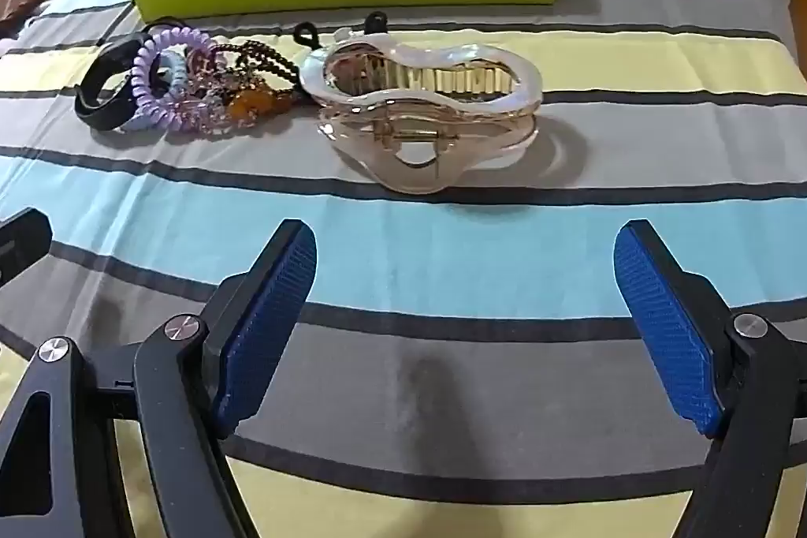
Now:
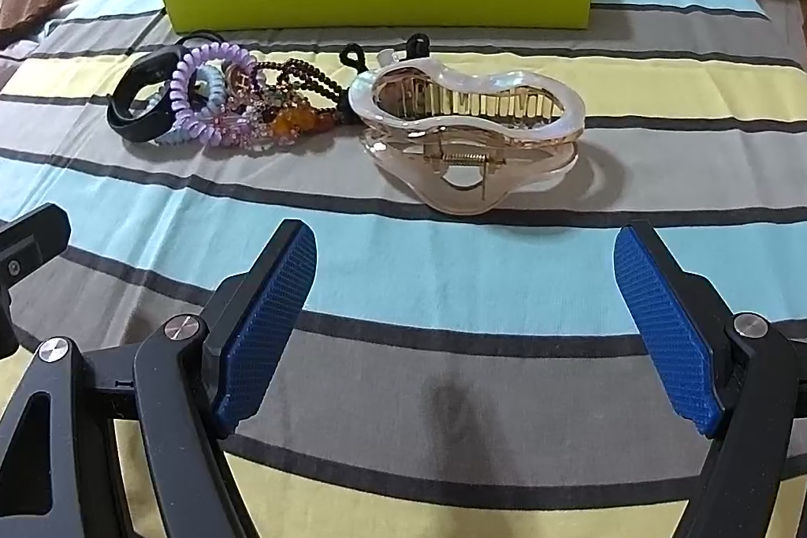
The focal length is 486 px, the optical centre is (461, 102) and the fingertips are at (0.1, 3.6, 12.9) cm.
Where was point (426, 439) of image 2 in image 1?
[377, 429]
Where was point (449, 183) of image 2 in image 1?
[402, 161]
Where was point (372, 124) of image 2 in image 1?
[324, 102]
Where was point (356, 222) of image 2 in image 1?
[310, 203]
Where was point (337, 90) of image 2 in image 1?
[294, 70]
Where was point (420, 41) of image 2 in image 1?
[377, 19]
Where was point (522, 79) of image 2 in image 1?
[476, 52]
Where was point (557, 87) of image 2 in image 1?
[513, 59]
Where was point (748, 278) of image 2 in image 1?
[721, 257]
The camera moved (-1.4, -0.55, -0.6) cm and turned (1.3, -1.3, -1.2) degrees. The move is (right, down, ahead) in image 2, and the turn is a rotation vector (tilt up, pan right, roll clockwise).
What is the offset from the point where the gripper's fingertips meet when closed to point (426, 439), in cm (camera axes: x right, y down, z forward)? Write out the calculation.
In image 1: (377, 429)
Lens distortion: too large to triangulate
Depth ≈ 12.1 cm
Right of the camera ≈ -1.1 cm
Down from the camera ≈ 10.2 cm
Offset = (right, down, depth) - fingertips = (-1.1, 10.2, 12.1) - (0.1, 3.6, 12.9) = (-1.2, 6.6, -0.8) cm
Between the fingers? no
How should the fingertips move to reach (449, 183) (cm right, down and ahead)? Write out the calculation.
In image 1: (402, 161)
Lens distortion: small
With the camera's turn undone = (402, 161) rotated by (-1.3, 1.3, 1.2) degrees = (412, 171)
Parallax in x = 412 - 449 = -37 px
Pixels from centre = 412 - 461 = -49 px
Depth = (focal length · move right - pixels from centre · move ahead) / parallax = (486 · (-1.4) - (-49) · (-0.6)) / (-37) = (-680.4 - 29.4) / (-37) = -709.8 / (-37) = 19.2 cm
Right of the camera = (x - centre x) · depth / focal length = (449 - 461) · 19.2 / 486 = -0.5 cm
Down from the camera = (y - centre y) · depth / focal length = (183 - 102) · 19.2 / 486 = 3.2 cm
Offset = (right, down, depth) - fingertips = (-0.5, 3.2, 19.2) - (0.1, 3.6, 12.9) = (-0.6, -0.4, 6.3) cm
Between the fingers? no
